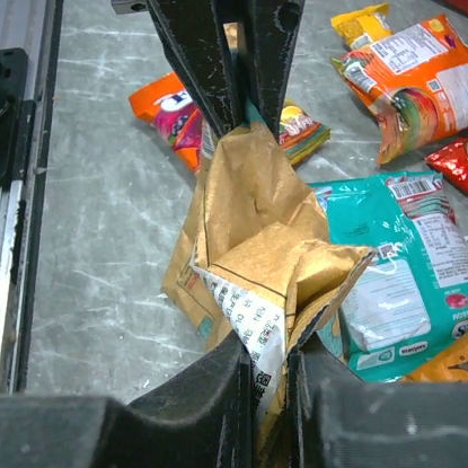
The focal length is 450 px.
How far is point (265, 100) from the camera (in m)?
0.157
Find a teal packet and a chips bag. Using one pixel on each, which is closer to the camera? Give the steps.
Teal packet: pixel (423, 292), depth ≈ 32.5 cm
Chips bag: pixel (362, 27), depth ≈ 47.5 cm
Depths: 32.5 < 47.5
Answer: teal packet
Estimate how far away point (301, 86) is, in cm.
48.1
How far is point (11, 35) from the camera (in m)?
0.533
